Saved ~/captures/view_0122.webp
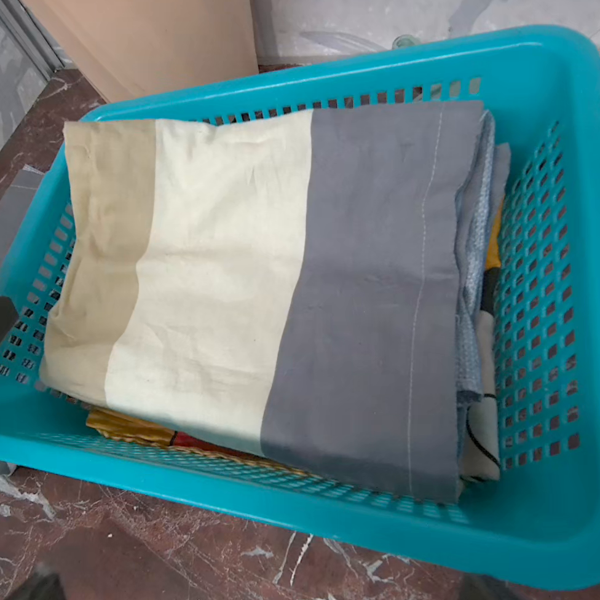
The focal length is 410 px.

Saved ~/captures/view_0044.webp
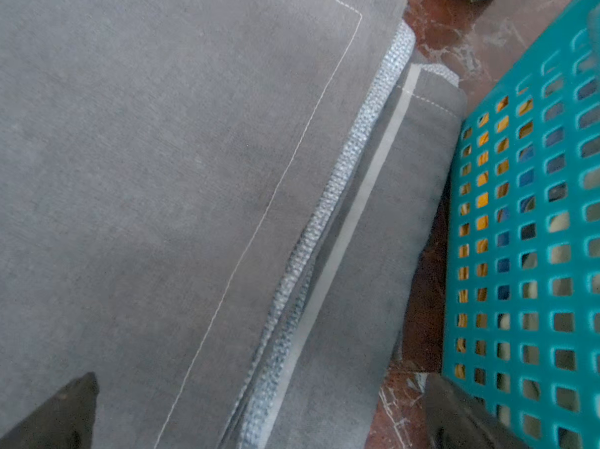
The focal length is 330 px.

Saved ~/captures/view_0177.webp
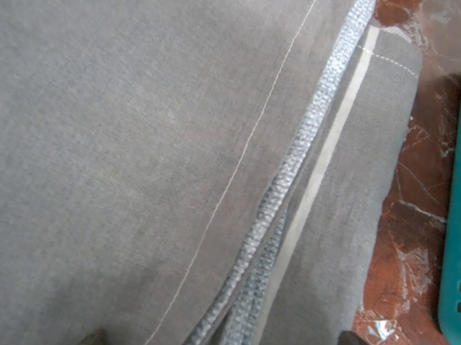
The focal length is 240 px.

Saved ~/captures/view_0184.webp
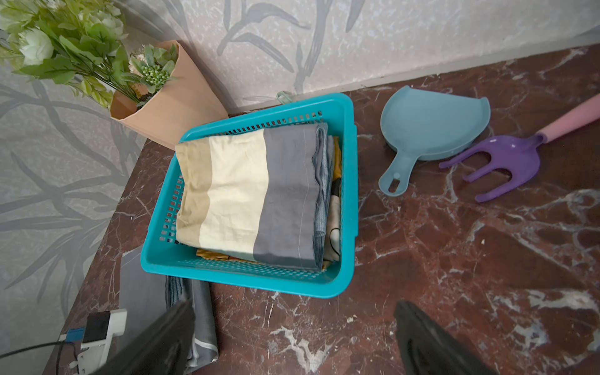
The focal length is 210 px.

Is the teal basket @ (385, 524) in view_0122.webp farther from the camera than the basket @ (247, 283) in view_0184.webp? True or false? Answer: false
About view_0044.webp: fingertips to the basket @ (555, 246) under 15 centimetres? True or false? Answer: true
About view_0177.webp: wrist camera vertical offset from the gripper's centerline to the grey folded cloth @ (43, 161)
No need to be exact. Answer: up by 6 centimetres
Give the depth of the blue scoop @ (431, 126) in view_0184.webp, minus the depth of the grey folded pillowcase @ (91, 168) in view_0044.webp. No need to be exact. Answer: 22 centimetres
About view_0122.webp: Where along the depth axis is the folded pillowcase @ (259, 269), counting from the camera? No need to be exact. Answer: about 28 centimetres
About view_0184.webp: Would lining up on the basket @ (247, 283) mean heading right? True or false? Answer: false
